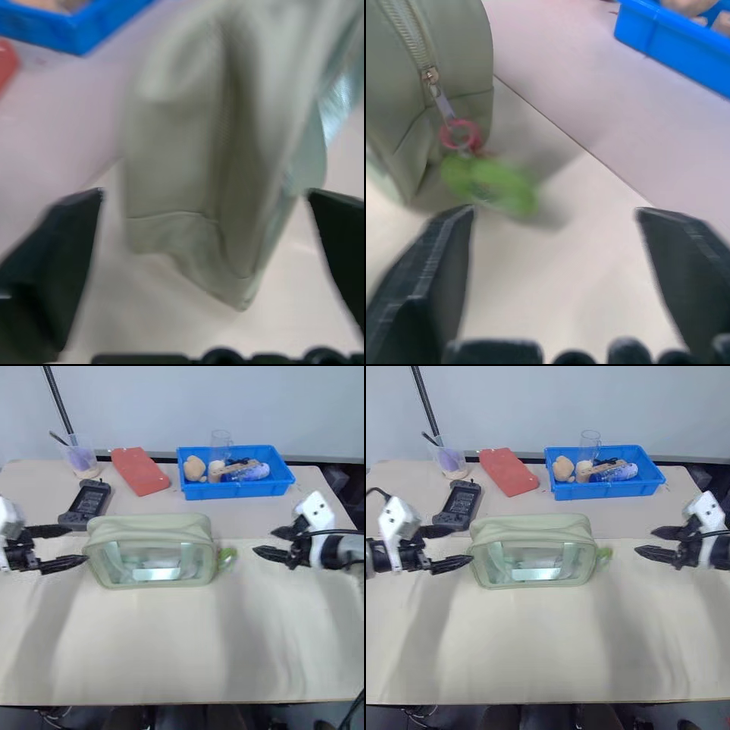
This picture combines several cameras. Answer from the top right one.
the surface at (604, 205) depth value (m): 0.244
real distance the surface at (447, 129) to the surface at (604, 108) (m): 0.174
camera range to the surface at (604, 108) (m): 0.312
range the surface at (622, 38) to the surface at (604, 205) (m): 0.245
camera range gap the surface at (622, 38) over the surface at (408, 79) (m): 0.217
